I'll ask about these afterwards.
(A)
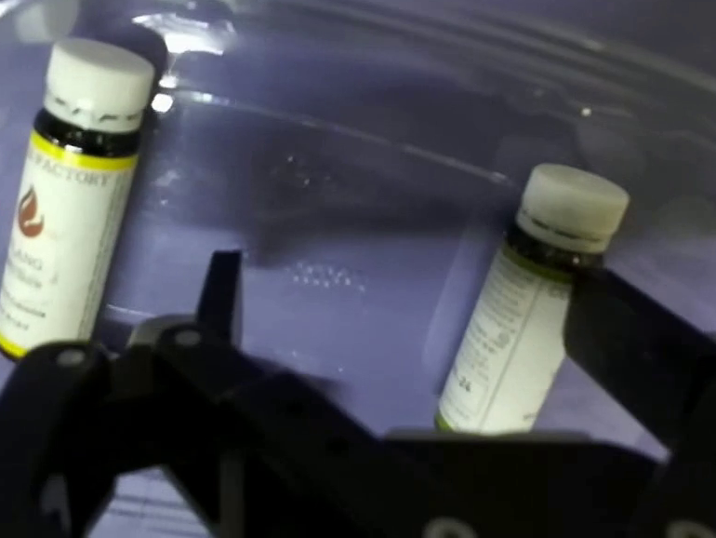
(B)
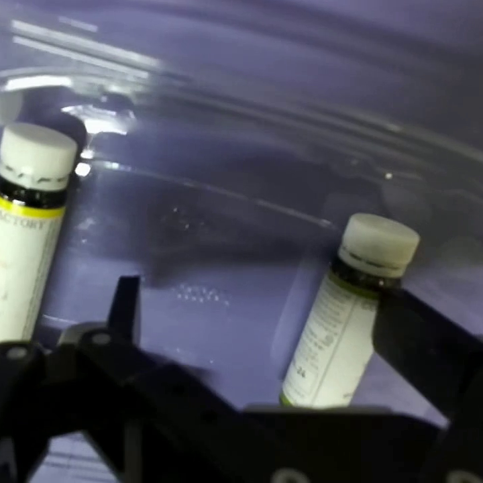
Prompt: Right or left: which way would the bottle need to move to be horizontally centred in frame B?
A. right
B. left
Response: B.

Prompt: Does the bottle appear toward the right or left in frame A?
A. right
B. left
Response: A.

